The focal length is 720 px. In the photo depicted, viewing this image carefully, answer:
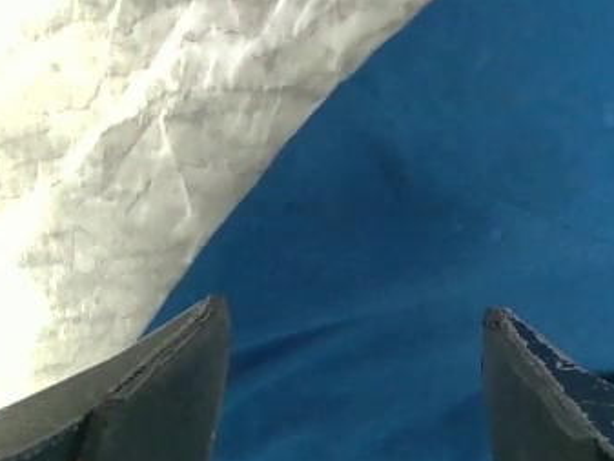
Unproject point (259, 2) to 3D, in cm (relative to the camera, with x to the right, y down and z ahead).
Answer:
(-1.2, -5.9, 18.6)

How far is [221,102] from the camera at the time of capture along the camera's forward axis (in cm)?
19.0

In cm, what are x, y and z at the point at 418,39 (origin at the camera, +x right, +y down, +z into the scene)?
(3.1, -5.3, 19.5)

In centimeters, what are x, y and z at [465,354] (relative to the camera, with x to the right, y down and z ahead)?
(5.0, 3.9, 21.9)

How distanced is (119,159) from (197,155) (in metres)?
0.020

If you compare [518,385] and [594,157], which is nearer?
[518,385]

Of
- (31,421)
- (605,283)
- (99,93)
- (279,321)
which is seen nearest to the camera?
(31,421)

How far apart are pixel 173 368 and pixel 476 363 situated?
131mm

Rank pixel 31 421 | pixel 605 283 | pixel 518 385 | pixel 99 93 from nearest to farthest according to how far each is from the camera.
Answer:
pixel 31 421 → pixel 518 385 → pixel 99 93 → pixel 605 283

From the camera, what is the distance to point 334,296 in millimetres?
206

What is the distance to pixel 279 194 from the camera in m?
0.197

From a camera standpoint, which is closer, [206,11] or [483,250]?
[206,11]

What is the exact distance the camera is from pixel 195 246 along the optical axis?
0.651ft

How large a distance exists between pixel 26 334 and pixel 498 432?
0.128 m

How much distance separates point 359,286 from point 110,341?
2.77 inches

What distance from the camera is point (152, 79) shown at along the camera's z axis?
18.5cm

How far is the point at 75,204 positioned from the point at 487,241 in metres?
0.117

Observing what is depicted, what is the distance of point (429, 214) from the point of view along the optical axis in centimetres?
20.7

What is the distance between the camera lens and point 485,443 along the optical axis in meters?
0.228

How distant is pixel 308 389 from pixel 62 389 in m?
0.117

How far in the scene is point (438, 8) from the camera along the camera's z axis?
0.634ft

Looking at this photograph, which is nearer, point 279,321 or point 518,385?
point 518,385

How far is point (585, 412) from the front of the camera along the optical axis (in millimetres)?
86
